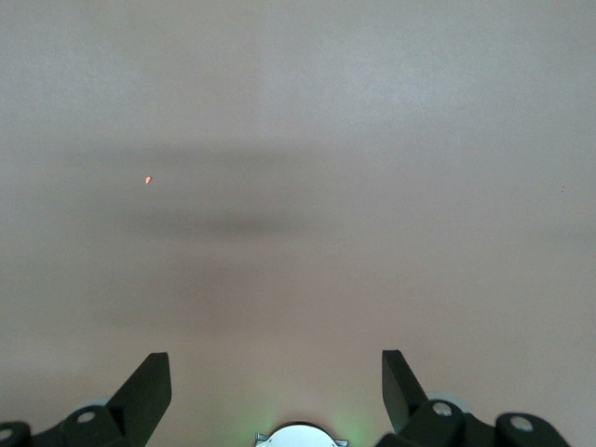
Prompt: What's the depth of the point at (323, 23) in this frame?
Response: About 49.5 centimeters.

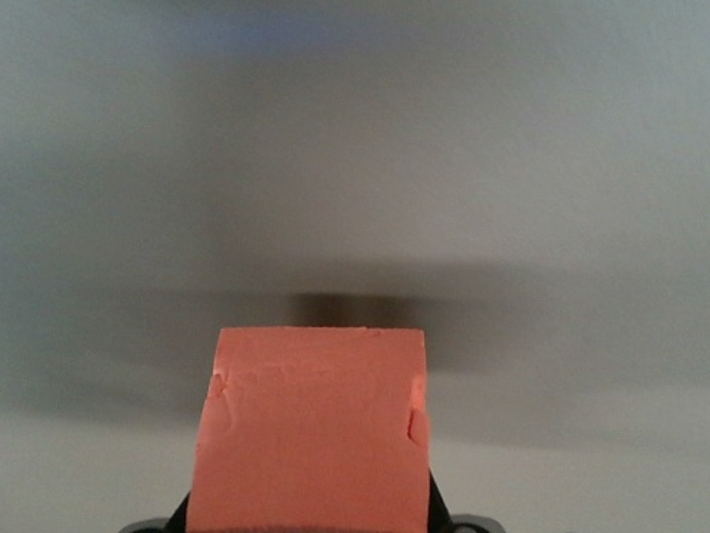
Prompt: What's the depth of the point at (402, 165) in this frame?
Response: About 14.3 centimeters.

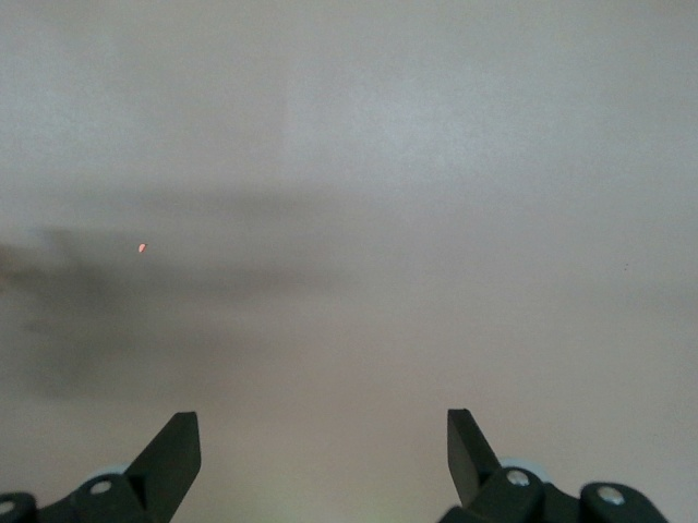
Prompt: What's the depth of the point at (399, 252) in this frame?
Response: About 55.6 centimeters.

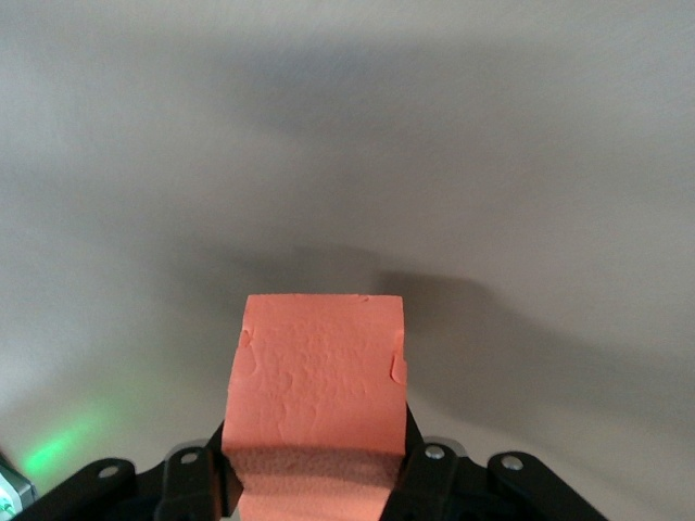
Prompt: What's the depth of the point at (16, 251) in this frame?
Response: About 33.2 centimeters.

